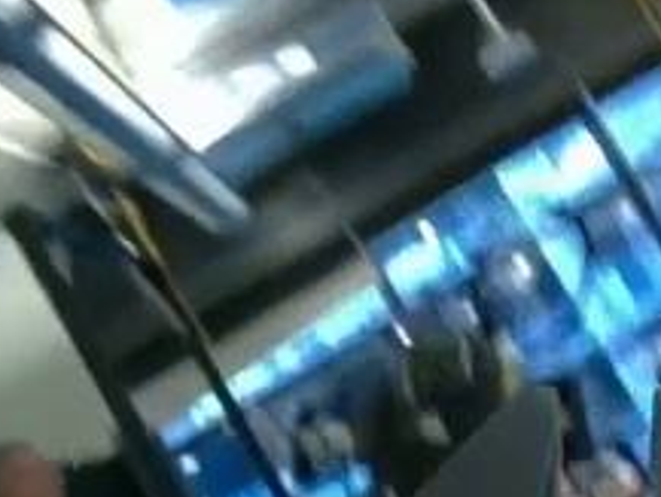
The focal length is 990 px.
* **point (x=239, y=214) distance from lens (m):** 4.8
* **point (x=647, y=218) depth (m):** 4.6
* **point (x=348, y=83) depth from viewpoint (m):** 4.6
* **point (x=254, y=358) z-depth (m):** 4.8
* **measured depth of point (x=540, y=65) (m):** 4.7
* **distance from camera to point (x=62, y=59) (m):** 3.4
* **point (x=437, y=25) camera depth (m):** 4.8
